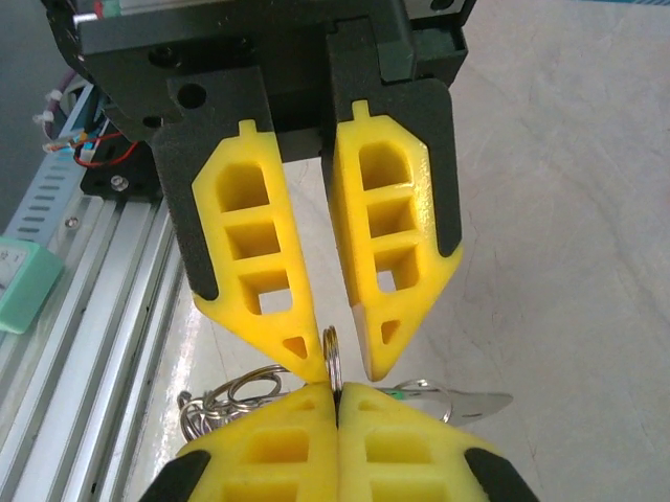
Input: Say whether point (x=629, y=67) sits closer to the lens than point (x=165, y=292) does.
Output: no
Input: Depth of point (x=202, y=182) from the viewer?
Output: about 8.9 cm
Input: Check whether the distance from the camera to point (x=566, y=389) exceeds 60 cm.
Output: no
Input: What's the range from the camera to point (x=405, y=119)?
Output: about 9.1 cm
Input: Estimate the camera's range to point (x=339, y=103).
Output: about 9.0 cm
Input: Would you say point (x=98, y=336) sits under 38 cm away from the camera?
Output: yes
